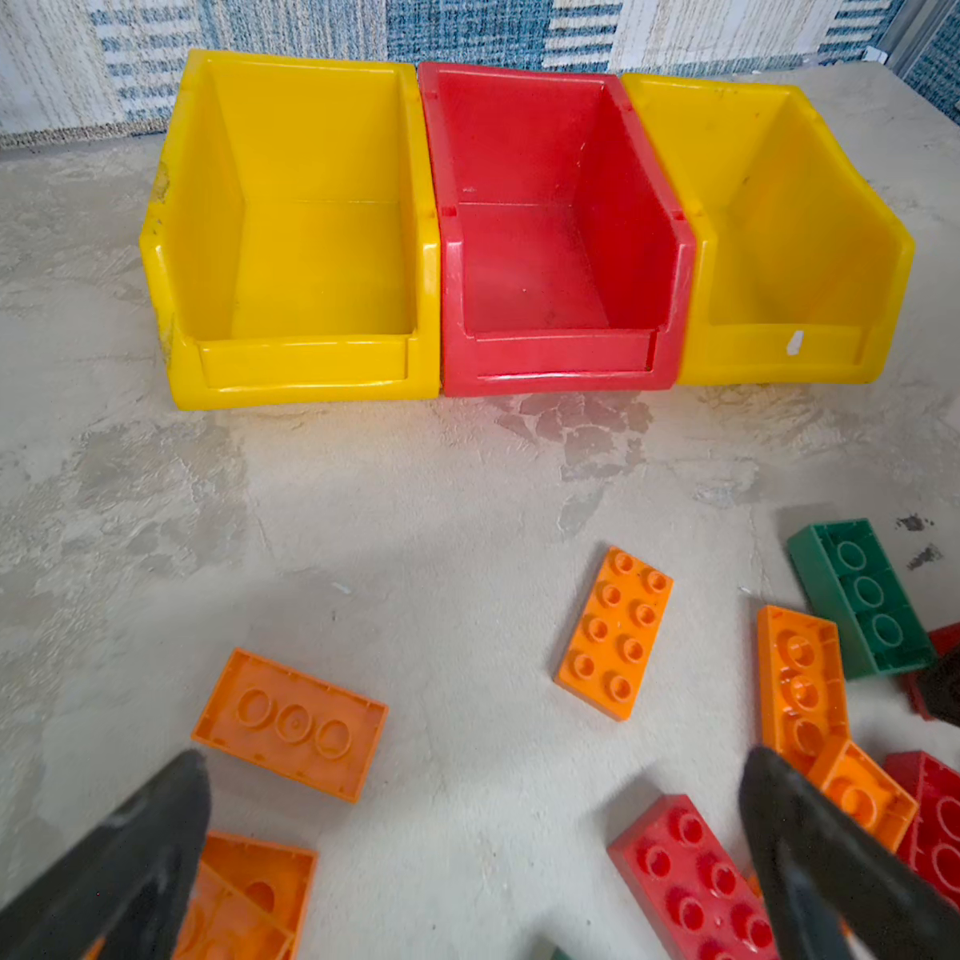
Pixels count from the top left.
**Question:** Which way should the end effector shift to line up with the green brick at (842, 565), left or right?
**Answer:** right

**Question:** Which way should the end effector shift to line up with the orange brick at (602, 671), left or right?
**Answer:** right

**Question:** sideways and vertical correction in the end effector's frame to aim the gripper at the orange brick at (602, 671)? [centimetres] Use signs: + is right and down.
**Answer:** (5.6, 8.5)

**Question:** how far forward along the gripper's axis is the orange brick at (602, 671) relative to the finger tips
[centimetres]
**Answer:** 10.1

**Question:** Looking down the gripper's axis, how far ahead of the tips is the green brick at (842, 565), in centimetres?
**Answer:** 13.5

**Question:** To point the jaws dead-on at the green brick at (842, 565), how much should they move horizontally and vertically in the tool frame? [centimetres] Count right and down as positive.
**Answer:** (17.1, 6.0)

